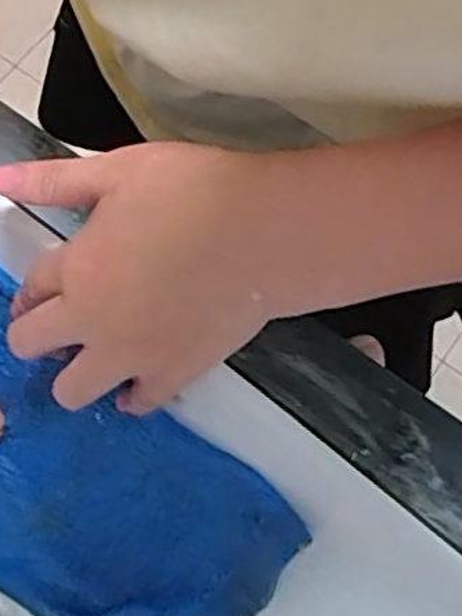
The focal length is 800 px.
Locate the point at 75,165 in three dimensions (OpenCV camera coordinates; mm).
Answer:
(-60, -55, 299)

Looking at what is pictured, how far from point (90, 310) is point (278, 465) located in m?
0.099

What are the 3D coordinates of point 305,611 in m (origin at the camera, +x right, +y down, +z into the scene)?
(0.030, 0.126, 0.355)

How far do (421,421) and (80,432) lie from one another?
6.31 inches

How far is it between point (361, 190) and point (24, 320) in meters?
0.147

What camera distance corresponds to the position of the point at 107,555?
38.0 centimetres

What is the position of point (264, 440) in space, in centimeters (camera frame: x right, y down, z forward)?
(1.3, 5.2, 32.8)

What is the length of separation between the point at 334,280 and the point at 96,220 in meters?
0.091

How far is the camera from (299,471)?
32.2 cm

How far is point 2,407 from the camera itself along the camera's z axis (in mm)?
393

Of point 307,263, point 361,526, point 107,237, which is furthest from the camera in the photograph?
point 361,526

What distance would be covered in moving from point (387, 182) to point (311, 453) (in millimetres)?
114

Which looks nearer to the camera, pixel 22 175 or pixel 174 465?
pixel 22 175

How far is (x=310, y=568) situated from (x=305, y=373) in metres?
0.093

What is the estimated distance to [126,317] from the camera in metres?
0.287

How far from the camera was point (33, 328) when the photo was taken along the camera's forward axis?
31.6cm

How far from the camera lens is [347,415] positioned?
0.388 meters

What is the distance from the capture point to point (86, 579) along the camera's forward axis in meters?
0.384

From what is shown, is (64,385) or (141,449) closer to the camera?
(64,385)

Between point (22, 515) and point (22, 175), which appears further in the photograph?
point (22, 515)

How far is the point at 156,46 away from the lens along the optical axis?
11.63 inches

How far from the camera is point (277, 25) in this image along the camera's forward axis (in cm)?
25.6

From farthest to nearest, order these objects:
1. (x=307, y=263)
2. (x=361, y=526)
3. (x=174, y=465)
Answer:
(x=174, y=465) → (x=361, y=526) → (x=307, y=263)
